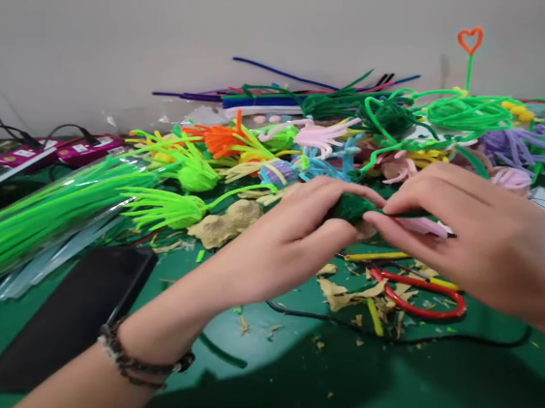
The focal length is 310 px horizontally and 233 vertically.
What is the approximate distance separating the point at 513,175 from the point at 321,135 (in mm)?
264

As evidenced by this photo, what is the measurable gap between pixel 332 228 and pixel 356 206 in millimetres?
33

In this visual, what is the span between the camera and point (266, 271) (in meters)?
0.15

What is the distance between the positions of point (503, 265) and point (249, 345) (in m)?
0.24

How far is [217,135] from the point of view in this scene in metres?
0.43

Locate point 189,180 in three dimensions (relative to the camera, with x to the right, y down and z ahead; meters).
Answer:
(-0.115, -0.046, 0.443)

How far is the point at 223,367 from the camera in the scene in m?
0.28

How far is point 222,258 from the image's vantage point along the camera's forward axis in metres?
0.17

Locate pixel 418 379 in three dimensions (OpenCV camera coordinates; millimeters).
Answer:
(119, 186, 255)

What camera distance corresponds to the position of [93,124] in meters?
0.63

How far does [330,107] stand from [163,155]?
0.917 ft

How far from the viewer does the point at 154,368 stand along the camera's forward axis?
17.9 cm

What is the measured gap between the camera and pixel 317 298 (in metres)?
0.32

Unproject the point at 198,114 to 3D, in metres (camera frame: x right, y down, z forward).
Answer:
(-0.132, -0.217, 0.553)

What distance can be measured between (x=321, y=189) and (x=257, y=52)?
5.278 feet

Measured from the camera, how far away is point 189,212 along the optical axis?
1.287 feet

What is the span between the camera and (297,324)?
301mm
